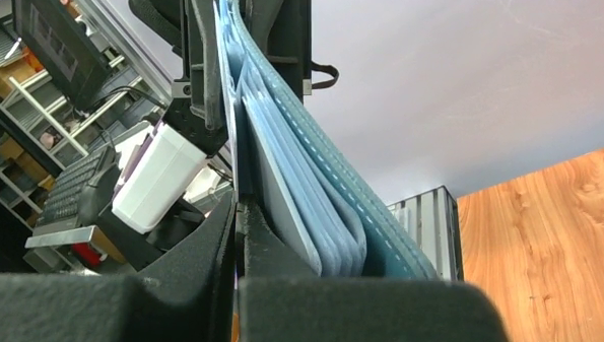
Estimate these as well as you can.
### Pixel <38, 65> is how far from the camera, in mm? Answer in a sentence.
Pixel <38, 65> sits 3945 mm from the camera.

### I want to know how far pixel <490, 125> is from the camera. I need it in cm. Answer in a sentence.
Pixel <490, 125> has a depth from the camera of 67.7 cm.

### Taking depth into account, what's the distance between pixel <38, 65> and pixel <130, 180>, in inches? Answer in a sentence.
Between pixel <38, 65> and pixel <130, 180>, the distance is 171.3 in.

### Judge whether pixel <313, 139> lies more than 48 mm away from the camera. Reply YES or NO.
YES

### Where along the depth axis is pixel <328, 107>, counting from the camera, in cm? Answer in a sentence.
Measured from the camera, pixel <328, 107> is 71.8 cm away.

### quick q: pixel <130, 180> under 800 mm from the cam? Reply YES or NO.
YES

